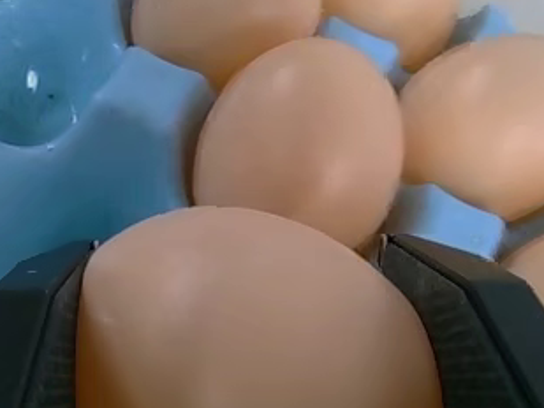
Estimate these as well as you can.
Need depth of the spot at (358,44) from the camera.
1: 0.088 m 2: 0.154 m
2
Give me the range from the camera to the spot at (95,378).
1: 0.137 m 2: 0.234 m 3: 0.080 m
3
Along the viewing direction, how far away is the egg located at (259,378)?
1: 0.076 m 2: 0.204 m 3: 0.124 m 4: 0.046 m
1
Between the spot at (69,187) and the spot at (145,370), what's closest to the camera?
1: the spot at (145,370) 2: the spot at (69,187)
1
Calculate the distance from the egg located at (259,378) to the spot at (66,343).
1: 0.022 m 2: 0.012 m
1
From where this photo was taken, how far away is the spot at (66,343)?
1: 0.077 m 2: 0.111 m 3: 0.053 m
1
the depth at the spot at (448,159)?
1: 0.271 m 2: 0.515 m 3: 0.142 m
3
